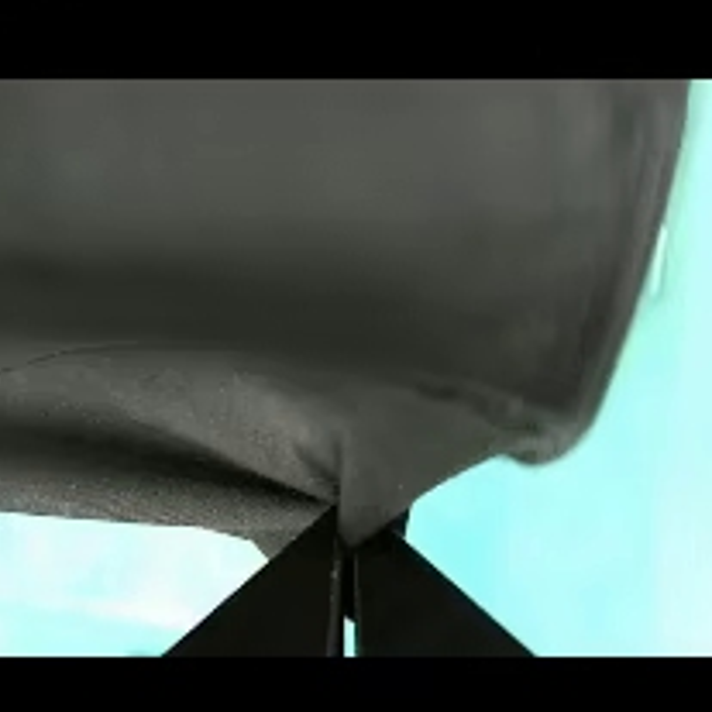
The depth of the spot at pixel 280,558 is 13.1 cm.
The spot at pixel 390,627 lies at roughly 10.9 cm from the camera.
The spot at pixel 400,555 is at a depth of 13.3 cm.
